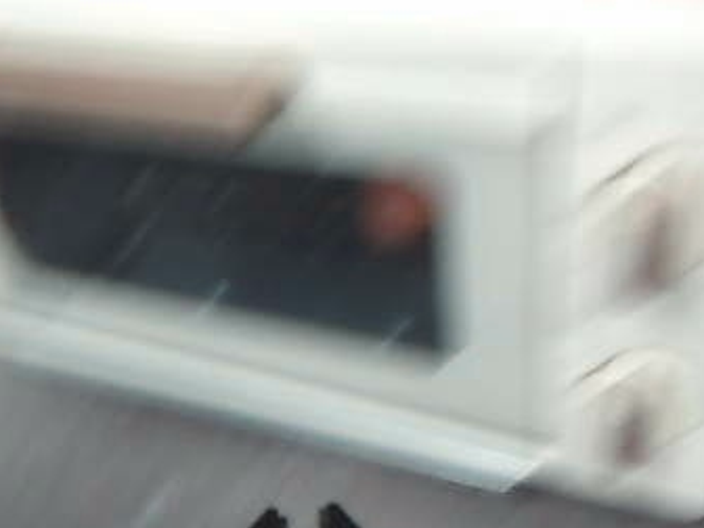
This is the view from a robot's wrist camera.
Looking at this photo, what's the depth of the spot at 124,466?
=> approx. 43.1 cm
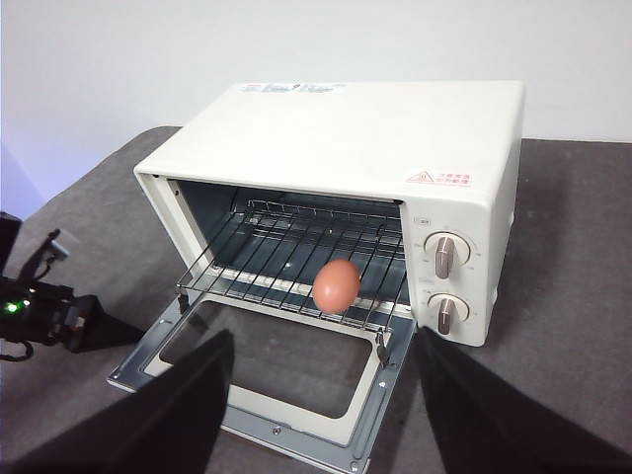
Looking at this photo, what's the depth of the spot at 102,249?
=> approx. 72.1 cm
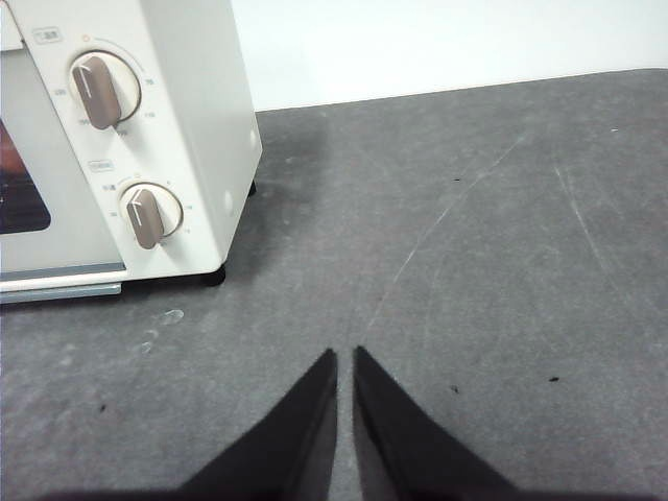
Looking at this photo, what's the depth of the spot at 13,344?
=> approx. 31.6 cm
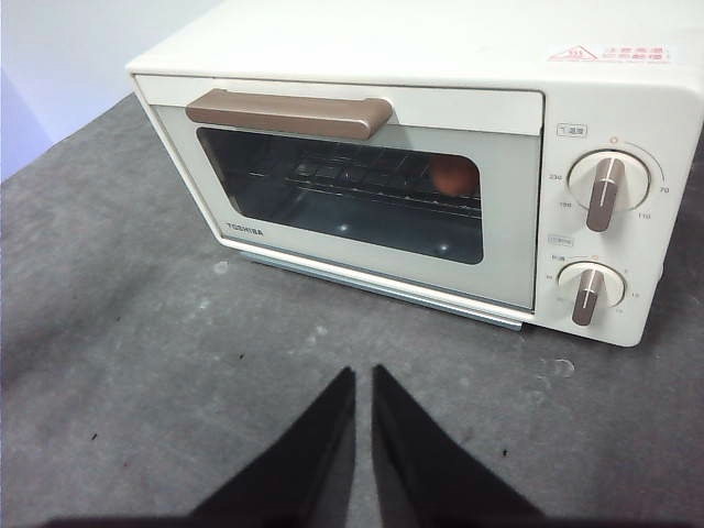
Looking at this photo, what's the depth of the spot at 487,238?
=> approx. 31.2 cm
